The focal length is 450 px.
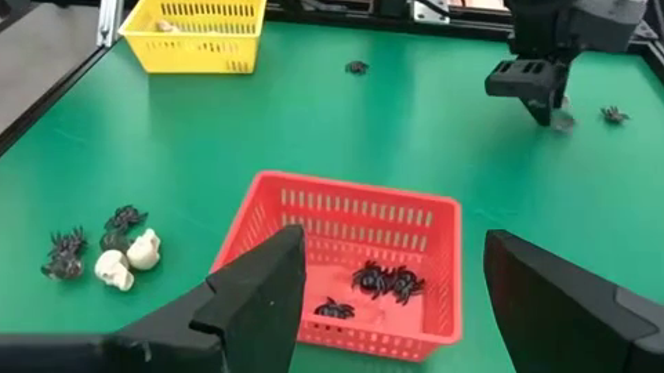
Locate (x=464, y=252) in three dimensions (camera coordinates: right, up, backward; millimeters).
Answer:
(109, -54, -363)

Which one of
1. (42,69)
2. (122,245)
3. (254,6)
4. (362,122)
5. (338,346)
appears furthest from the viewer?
(42,69)

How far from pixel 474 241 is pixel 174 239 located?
247 millimetres

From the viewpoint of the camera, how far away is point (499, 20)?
25.57 inches

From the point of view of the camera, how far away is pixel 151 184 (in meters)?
0.41

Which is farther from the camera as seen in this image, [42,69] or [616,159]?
[42,69]

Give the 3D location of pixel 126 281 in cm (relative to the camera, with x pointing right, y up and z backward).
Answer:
(-14.7, -6.7, -33.0)

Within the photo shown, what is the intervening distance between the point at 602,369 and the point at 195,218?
1.177 feet

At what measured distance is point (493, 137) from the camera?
18.58 inches

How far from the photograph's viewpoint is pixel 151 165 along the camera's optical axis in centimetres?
43.3

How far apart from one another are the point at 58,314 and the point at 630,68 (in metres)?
0.71

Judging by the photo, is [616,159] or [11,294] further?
[616,159]

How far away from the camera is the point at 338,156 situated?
0.45 metres

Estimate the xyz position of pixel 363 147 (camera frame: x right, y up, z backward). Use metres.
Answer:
(0.033, 0.041, -0.457)

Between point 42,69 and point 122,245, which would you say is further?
point 42,69

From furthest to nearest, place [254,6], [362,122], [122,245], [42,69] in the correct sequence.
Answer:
[42,69], [254,6], [362,122], [122,245]

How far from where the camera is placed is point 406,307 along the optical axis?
0.33 m

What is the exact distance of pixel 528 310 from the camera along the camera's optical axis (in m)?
0.08

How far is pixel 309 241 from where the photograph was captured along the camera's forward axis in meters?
0.36

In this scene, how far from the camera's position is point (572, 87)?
0.55 m

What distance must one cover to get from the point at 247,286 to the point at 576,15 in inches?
16.70

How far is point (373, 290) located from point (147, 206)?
0.685ft

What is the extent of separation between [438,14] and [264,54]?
0.861 feet
